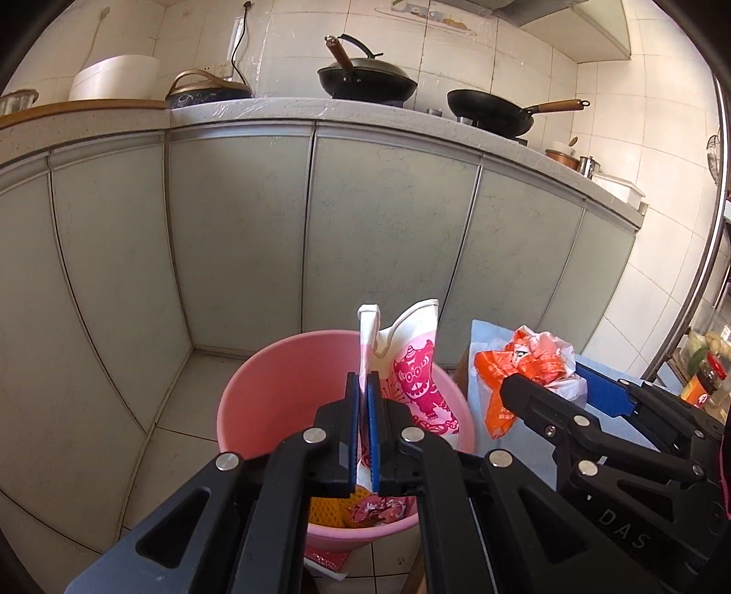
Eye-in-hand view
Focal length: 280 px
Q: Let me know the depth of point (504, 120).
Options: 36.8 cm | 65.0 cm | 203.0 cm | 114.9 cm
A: 65.0 cm
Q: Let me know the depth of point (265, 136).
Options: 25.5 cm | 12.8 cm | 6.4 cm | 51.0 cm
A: 51.0 cm
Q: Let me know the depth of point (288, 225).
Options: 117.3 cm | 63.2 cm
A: 63.2 cm
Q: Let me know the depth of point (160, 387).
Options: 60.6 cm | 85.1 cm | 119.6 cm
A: 60.6 cm
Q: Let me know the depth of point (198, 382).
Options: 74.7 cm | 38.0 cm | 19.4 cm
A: 74.7 cm
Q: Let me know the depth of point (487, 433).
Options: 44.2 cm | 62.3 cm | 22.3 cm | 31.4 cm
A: 22.3 cm
